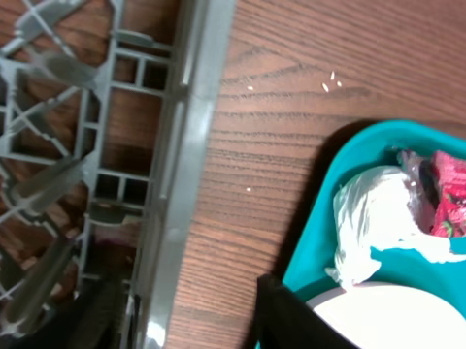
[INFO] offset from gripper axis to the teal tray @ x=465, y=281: Right 227 millimetres; down 120 millimetres.
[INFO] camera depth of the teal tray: 258 millimetres.
